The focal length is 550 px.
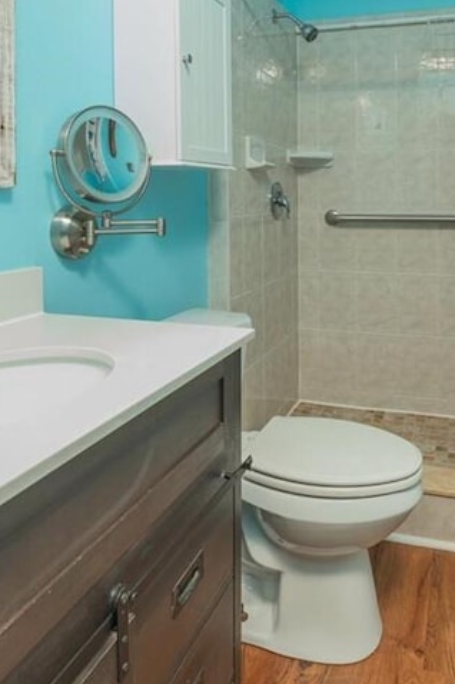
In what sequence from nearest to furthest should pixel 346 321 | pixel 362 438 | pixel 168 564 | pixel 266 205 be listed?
pixel 168 564 → pixel 362 438 → pixel 266 205 → pixel 346 321

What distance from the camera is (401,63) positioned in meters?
2.21

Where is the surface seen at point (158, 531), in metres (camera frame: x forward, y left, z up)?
(0.84, 0.08, -0.24)

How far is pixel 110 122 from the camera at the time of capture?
1192mm

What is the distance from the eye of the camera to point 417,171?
2.32 m

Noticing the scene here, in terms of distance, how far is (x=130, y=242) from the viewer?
1434 millimetres

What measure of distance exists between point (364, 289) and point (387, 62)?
1.08 m

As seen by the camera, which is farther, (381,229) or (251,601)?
(381,229)

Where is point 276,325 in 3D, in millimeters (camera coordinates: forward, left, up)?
(2382, -219, 88)

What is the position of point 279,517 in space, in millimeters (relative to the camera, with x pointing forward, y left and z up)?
(1501, -143, -411)

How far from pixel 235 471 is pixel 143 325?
307mm

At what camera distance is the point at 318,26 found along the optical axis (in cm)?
226

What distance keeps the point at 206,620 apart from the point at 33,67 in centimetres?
104

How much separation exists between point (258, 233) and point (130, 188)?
91 cm

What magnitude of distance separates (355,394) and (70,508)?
218 centimetres

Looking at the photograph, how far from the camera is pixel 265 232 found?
7.13ft

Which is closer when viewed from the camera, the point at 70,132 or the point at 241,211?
the point at 70,132

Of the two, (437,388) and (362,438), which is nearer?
(362,438)

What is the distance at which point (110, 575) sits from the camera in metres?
0.74

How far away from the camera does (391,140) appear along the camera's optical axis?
7.64 feet

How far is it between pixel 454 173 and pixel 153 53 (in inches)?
62.3

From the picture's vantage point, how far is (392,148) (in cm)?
233

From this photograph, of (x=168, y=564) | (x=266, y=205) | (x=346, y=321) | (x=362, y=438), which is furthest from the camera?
(x=346, y=321)
